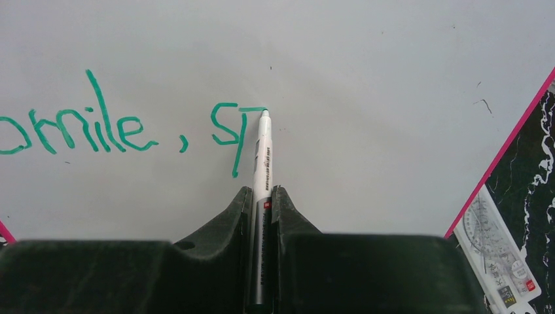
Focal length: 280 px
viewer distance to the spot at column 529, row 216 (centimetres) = 42
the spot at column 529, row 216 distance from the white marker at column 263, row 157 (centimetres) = 48
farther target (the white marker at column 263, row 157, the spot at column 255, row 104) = spot at column 255, row 104
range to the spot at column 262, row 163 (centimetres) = 15
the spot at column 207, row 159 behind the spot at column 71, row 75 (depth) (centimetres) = 5
